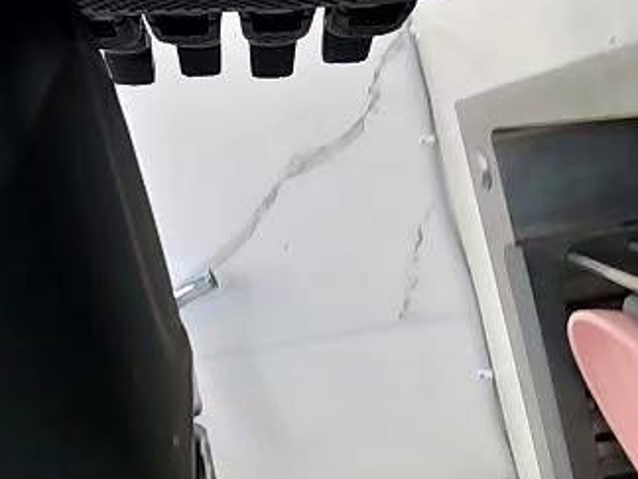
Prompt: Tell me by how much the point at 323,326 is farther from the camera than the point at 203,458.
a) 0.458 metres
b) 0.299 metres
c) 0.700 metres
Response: a)

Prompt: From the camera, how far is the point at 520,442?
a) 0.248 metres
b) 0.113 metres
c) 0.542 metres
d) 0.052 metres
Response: c)

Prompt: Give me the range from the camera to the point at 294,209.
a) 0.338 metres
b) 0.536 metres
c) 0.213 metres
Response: b)

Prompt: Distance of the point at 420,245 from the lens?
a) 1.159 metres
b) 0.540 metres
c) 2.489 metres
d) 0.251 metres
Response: b)

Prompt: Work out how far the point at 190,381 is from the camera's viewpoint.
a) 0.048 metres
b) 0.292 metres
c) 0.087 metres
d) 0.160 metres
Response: c)

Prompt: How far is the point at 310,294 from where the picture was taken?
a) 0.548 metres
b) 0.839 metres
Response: a)

